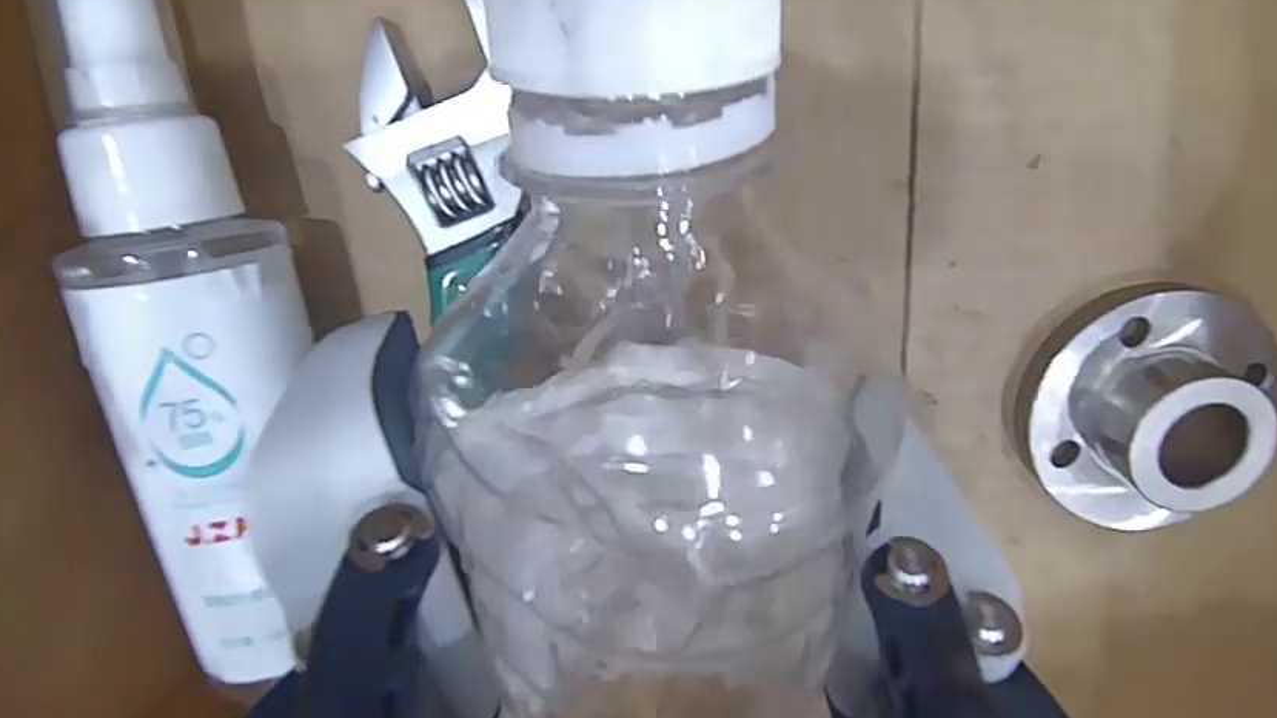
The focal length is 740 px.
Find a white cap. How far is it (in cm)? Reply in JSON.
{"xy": [670, 17], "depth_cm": 7.3}
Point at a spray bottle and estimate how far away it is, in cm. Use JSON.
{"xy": [184, 305], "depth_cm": 12.4}
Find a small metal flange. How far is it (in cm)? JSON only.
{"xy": [1149, 418], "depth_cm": 14.2}
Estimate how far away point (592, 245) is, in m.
0.09
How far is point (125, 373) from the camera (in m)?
0.13
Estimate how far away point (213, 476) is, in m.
0.13
